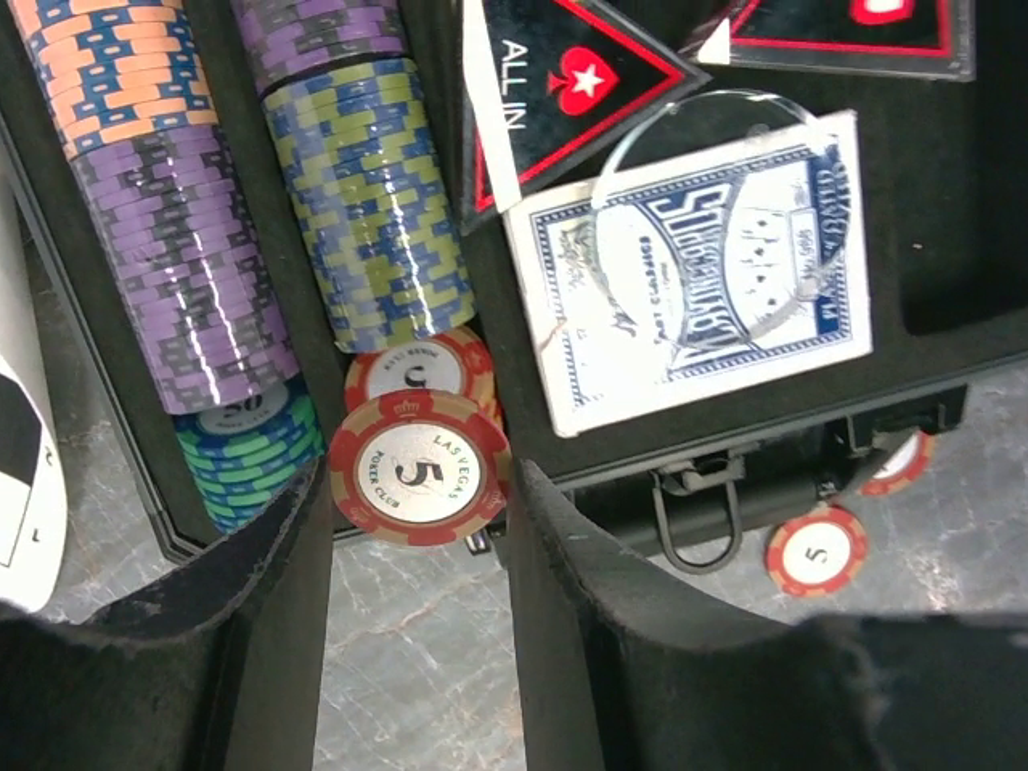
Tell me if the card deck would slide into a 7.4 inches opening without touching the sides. Yes
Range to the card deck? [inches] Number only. 7.0
